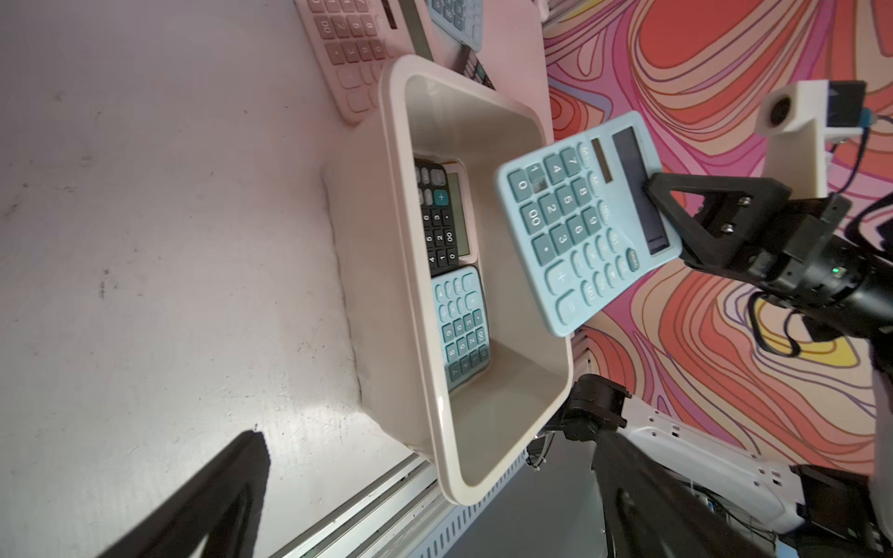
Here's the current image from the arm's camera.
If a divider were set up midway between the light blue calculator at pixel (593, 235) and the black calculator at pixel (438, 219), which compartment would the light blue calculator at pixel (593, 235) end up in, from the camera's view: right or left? right
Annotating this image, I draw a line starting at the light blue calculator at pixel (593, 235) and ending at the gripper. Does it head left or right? left
